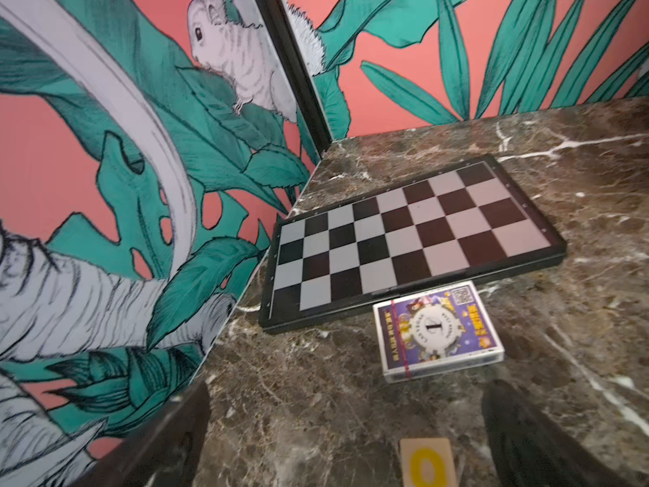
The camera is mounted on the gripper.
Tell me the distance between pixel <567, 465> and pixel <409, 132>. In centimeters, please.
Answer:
The distance is about 46.7 centimeters.
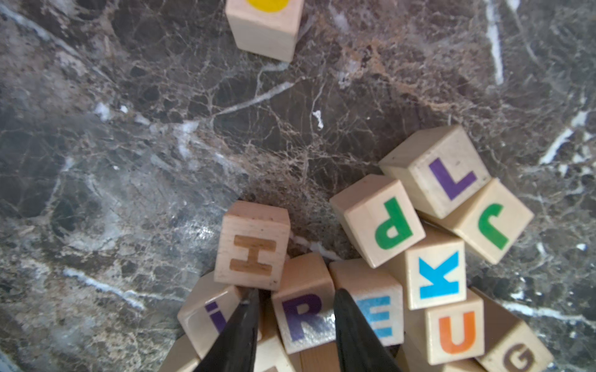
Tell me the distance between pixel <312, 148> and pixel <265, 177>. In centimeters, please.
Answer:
The distance is about 3.1 centimeters.
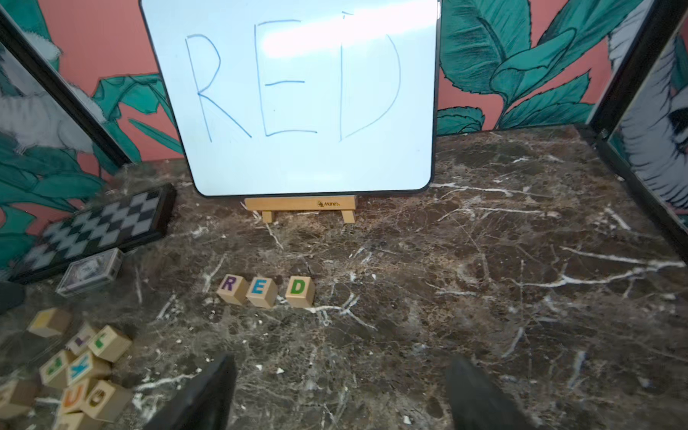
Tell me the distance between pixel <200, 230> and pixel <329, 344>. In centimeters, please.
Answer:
The distance is about 34.7 centimeters.
